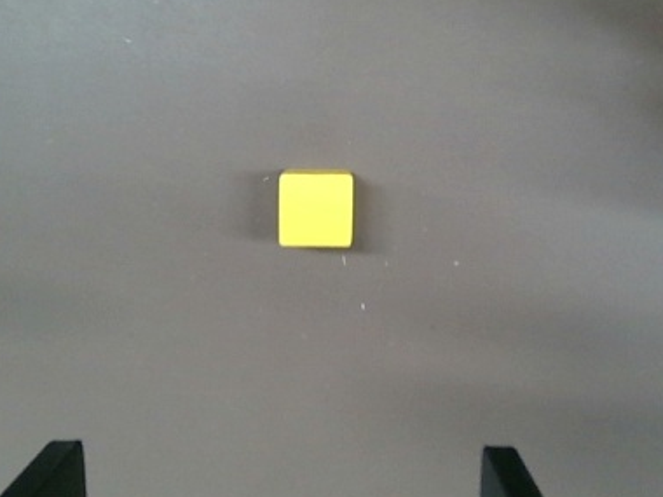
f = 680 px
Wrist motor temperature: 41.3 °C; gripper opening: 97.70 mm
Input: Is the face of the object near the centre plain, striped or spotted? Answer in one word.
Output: Plain
Input: If I'm looking through this camera, how far away is the spot at pixel (178, 367)?
Output: 531 millimetres
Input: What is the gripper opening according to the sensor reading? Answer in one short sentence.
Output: The gripper opening reads 97.70 mm.
Input: Work out how far the small yellow cube seen at (316, 208) is from the camera's viewpoint.
Output: 460 millimetres
Input: Can you tell how far the spot at pixel (522, 476) is from the camera?
Output: 131 millimetres
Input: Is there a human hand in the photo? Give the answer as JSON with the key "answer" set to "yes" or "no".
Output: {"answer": "no"}
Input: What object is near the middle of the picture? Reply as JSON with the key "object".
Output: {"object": "yellow cube"}
